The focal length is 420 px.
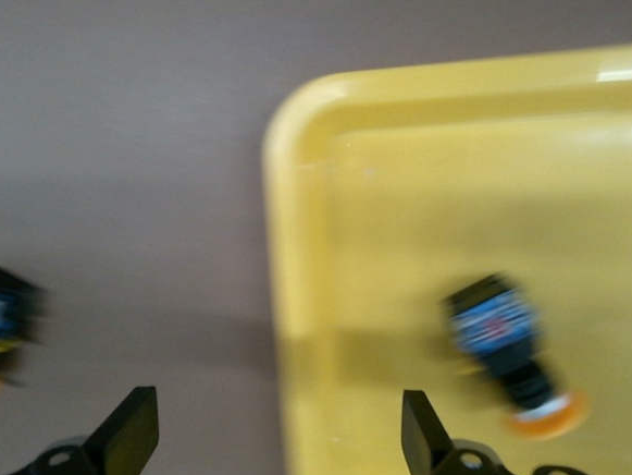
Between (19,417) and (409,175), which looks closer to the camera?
(409,175)

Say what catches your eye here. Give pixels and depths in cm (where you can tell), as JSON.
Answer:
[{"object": "table", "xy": [157, 266], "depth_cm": 25.0}, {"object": "yellow button", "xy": [469, 367]}]

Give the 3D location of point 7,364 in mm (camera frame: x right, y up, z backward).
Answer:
(-207, -85, -275)

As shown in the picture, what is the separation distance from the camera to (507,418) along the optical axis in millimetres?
241

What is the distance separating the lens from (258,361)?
254 mm

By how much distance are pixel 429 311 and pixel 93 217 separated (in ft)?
0.67

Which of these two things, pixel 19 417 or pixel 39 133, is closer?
pixel 39 133

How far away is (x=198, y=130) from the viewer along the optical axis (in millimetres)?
231

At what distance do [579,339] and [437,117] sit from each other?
14.3cm

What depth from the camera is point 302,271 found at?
0.21 metres

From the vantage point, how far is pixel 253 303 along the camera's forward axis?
0.811 ft

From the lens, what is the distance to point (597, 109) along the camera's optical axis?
0.20m

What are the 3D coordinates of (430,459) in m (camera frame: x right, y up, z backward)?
(0.031, -0.061, -0.114)

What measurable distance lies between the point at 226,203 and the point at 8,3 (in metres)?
0.16

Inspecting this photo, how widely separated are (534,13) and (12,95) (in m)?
0.28

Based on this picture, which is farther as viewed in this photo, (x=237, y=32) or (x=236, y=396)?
(x=236, y=396)

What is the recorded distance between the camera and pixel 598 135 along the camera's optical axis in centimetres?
20.6

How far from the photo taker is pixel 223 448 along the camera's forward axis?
270mm
